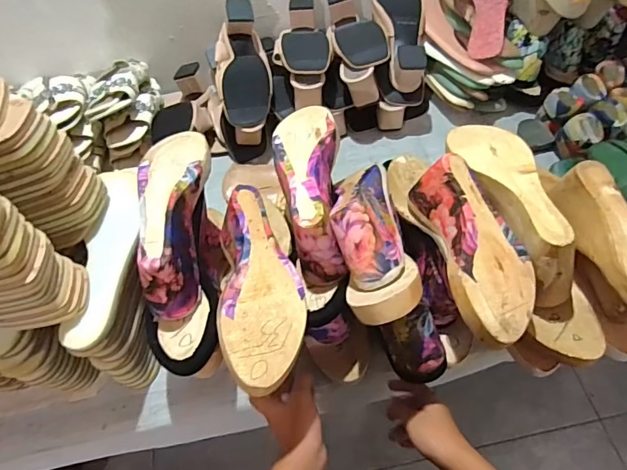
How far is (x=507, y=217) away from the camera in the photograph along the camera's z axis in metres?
0.49

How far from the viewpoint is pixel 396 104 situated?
80.2 cm

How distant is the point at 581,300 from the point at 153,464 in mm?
1205

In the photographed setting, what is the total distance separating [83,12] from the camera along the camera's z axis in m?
0.85

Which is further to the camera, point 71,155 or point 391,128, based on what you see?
point 391,128

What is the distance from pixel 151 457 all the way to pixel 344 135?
1.04 meters

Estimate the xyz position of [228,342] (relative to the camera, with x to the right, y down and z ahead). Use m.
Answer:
(-0.076, 0.095, 0.409)

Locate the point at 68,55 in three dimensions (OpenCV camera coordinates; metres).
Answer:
(-0.513, -0.378, 0.926)

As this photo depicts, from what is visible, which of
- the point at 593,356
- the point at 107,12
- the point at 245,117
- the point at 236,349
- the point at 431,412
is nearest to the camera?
the point at 236,349

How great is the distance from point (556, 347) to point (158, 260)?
0.42 m

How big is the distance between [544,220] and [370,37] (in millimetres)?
478

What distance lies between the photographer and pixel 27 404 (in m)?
0.62

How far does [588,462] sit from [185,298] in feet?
4.11

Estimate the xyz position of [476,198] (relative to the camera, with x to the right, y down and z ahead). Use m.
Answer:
(0.175, -0.040, 0.480)

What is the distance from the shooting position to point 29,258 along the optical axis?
16.85 inches

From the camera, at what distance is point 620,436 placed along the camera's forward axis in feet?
4.05

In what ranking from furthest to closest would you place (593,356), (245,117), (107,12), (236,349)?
(107,12), (245,117), (593,356), (236,349)

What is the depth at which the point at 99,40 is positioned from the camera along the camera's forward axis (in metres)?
0.90

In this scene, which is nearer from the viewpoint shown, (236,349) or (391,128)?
(236,349)

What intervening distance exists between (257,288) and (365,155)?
475 mm

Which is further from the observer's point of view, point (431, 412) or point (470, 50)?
point (470, 50)

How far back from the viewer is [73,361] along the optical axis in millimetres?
586

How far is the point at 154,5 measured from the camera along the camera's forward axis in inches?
33.62
